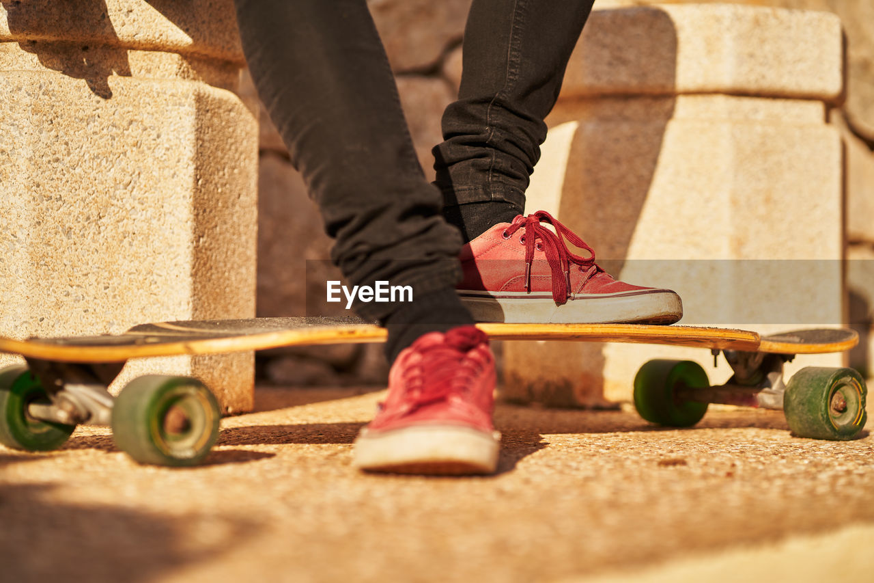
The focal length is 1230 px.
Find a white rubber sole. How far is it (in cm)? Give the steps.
Pixel: (576, 307)
Opposite edges: (462, 302), (681, 309)
Apparent span = √((681 - 462)² + (309 - 302)²) = 219 px
Real span ≈ 23.2 cm
Depth = focal length × real span / apparent span = 1230 × 23.2 / 219 = 130.3 cm
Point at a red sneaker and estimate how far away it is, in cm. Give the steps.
Pixel: (551, 279)
Opposite edges: (459, 256), (682, 311)
Apparent span = √((682 - 459)² + (311 - 256)²) = 230 px
Real span ≈ 24.2 cm
Depth = focal length × real span / apparent span = 1230 × 24.2 / 230 = 129.4 cm
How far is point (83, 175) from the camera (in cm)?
148.9
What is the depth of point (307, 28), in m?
1.104
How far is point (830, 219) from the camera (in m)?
1.816
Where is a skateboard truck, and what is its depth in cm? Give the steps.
Pixel: (745, 382)
Opposite edges: (677, 396), (793, 357)
Apparent span = √((793 - 677)² + (396 - 357)²) = 122 px
Real span ≈ 14.8 cm
Depth = focal length × real span / apparent span = 1230 × 14.8 / 122 = 149.2 cm
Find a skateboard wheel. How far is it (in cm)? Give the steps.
Pixel: (165, 420)
Opposite edges: (112, 417), (218, 423)
Apparent span = √((218 - 112)² + (423 - 417)²) = 106 px
Real span ≈ 9.5 cm
Depth = focal length × real span / apparent span = 1230 × 9.5 / 106 = 110.2 cm
